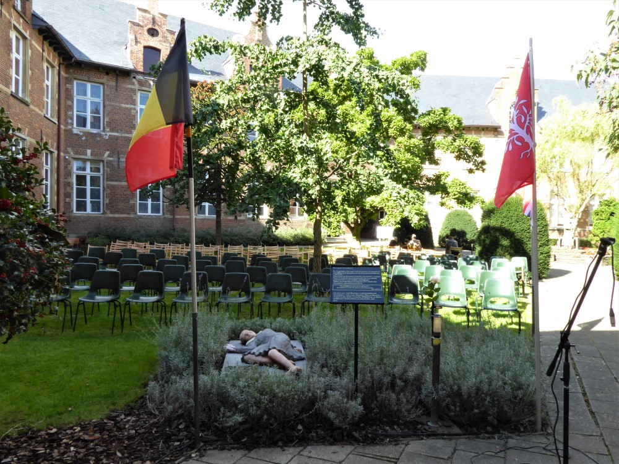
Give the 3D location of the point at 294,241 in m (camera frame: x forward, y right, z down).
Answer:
(27.73, -0.75, 0.50)

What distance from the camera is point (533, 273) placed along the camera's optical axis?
4.76m

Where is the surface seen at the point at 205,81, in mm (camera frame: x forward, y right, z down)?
(23094, -4499, -6502)

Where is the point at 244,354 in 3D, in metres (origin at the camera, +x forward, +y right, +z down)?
(5.89, -0.71, 1.35)

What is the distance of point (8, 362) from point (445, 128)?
18587 mm

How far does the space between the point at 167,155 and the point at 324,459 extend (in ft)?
8.95

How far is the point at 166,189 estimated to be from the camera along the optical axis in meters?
26.4

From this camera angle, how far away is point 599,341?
8234 millimetres

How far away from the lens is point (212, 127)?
12.4 meters

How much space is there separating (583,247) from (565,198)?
308 centimetres

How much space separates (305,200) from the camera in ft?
41.7

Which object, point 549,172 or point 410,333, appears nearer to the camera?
point 410,333

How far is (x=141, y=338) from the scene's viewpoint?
23.6ft

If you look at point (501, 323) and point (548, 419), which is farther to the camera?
point (501, 323)

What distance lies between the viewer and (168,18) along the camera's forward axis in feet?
98.2

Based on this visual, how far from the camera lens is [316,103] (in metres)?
12.8

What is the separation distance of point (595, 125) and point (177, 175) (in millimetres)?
19951

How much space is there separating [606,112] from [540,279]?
9.55m

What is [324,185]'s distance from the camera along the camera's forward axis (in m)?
12.2

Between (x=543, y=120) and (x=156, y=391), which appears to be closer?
(x=156, y=391)

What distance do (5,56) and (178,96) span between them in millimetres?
13147

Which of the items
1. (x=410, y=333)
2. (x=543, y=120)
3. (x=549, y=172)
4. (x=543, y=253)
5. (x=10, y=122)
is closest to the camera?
(x=10, y=122)

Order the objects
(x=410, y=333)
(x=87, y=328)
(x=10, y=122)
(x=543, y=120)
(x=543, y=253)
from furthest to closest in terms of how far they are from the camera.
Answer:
(x=543, y=120) > (x=543, y=253) > (x=87, y=328) > (x=410, y=333) > (x=10, y=122)
